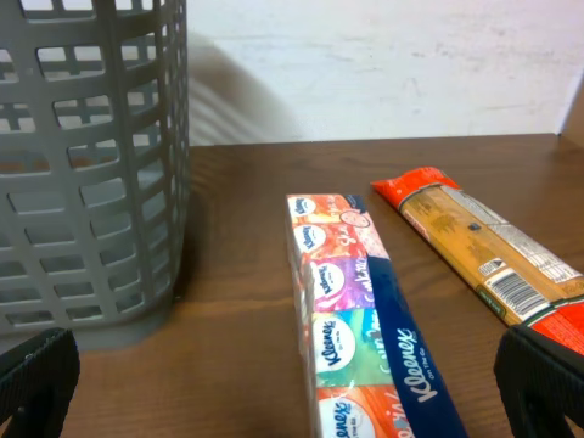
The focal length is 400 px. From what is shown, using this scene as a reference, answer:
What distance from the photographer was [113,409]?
25.9 cm

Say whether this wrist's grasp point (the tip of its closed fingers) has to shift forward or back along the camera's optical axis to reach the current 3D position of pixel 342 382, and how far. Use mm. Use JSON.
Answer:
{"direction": "forward", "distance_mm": 119}

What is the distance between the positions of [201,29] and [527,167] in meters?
0.498

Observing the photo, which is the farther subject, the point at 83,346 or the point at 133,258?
the point at 83,346

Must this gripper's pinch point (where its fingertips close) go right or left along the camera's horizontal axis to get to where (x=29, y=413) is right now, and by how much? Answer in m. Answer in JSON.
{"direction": "left", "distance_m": 0.048}

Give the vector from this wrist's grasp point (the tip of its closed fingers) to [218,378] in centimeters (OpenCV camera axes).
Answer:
(-5.1, 7.9, 18.5)

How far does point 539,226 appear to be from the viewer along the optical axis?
0.446 metres

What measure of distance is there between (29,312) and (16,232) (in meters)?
0.069

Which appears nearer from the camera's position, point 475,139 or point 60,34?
point 60,34

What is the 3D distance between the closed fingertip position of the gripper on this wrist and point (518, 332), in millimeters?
52

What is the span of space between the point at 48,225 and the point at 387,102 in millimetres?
523

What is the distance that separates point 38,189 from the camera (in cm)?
19.5

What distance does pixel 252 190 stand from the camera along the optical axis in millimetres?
502

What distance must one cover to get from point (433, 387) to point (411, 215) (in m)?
0.242

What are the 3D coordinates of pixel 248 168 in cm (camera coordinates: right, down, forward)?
(-6.1, -7.1, 55.5)

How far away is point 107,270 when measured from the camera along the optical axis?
0.240 metres

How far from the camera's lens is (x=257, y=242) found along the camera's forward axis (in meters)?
0.412

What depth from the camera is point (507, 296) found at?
0.321 meters

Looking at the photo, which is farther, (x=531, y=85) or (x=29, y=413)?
(x=531, y=85)

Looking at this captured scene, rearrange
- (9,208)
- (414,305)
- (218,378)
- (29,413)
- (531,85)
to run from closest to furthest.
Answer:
(29,413) → (9,208) → (218,378) → (414,305) → (531,85)

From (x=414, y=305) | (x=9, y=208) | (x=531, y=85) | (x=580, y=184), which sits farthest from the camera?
(x=531, y=85)

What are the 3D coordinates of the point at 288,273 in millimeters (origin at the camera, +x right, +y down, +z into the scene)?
(-3, 51, 374)

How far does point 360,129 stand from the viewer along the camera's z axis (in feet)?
2.091

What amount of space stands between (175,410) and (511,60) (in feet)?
2.135

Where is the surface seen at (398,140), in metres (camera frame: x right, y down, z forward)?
(0.174, -0.128, 0.645)

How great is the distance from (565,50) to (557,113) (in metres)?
0.106

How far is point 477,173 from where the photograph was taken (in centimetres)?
55.3
